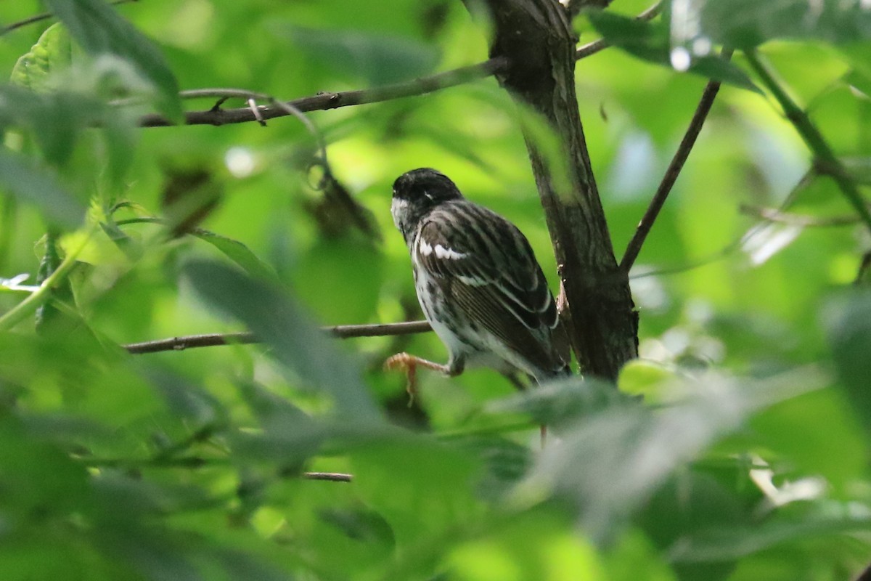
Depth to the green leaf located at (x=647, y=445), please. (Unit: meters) The camera is 0.438m from the green leaf located at (x=647, y=445).
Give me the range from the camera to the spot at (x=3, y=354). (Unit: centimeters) Looks like 50.8cm.
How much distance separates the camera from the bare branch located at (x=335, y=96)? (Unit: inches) The camera is 26.0in from the bare branch located at (x=335, y=96).
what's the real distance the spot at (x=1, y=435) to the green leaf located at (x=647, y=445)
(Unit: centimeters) Around 20.5cm, point to point.
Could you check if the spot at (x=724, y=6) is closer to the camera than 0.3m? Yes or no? no
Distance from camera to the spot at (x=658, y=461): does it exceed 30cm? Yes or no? yes
